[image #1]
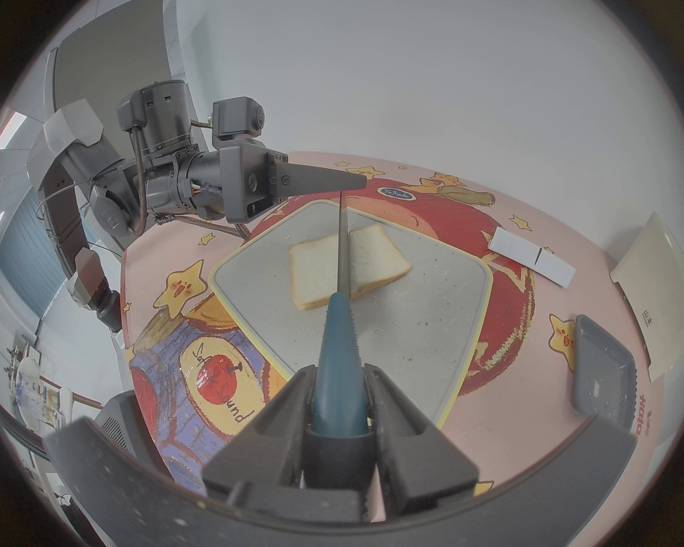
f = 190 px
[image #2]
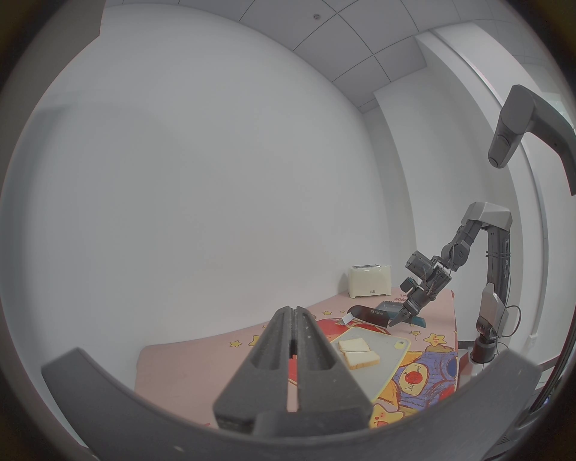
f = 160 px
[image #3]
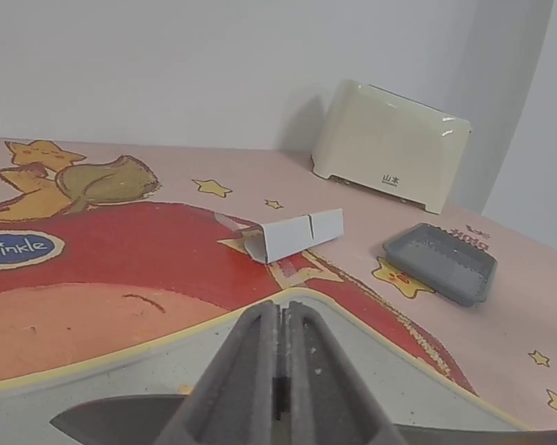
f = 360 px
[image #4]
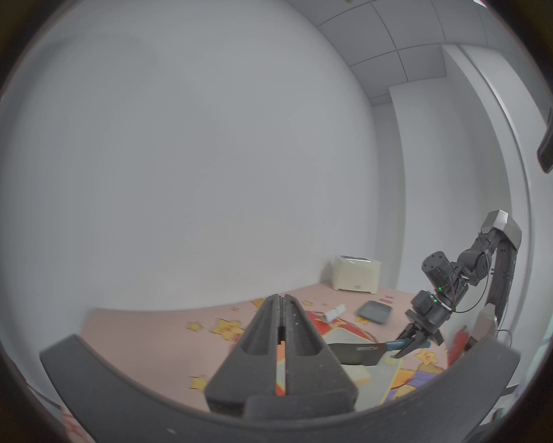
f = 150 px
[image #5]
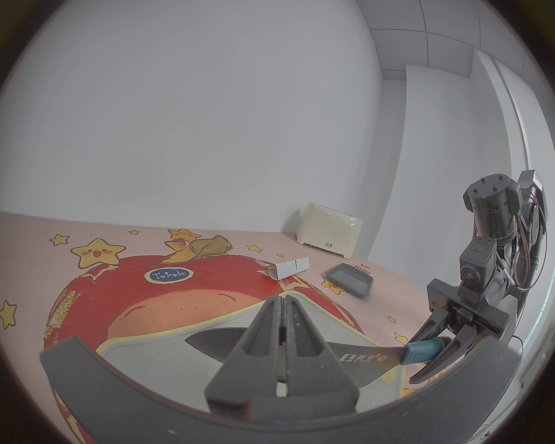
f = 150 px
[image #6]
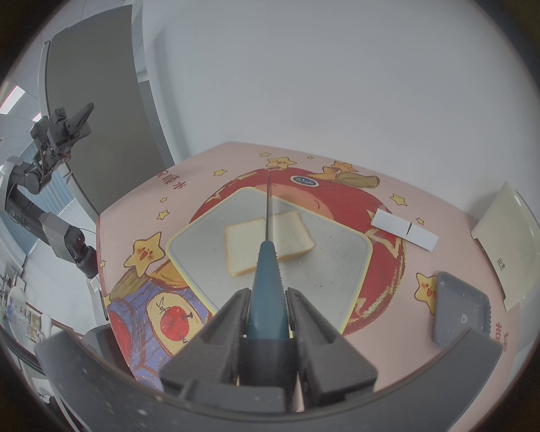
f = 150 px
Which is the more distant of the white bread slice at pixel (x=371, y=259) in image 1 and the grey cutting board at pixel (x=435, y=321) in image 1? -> The white bread slice
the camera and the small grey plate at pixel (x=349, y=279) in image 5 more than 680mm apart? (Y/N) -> N
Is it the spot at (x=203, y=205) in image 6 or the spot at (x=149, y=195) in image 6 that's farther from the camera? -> The spot at (x=149, y=195) in image 6
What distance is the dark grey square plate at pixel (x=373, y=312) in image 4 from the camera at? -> 446mm
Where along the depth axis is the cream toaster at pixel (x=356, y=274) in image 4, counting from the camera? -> 661mm
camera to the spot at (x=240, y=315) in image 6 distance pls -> 62mm
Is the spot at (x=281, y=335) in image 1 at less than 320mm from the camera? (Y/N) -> Y
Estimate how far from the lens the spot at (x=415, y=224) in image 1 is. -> 225mm
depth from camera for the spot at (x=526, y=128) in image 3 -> 1100mm
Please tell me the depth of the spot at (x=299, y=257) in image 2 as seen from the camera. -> 706mm
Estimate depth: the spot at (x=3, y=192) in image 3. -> 215mm
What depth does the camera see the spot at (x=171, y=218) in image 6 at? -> 249mm
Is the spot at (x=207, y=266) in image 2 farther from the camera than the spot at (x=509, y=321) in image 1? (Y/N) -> Y
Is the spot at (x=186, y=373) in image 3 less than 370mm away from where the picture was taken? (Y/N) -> Y
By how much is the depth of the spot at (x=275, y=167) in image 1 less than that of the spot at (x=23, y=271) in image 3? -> 43mm
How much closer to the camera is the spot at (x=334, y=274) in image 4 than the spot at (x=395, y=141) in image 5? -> 549mm
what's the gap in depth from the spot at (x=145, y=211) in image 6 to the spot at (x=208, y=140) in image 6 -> 418mm
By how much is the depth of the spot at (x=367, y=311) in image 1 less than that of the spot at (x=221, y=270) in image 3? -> 97mm
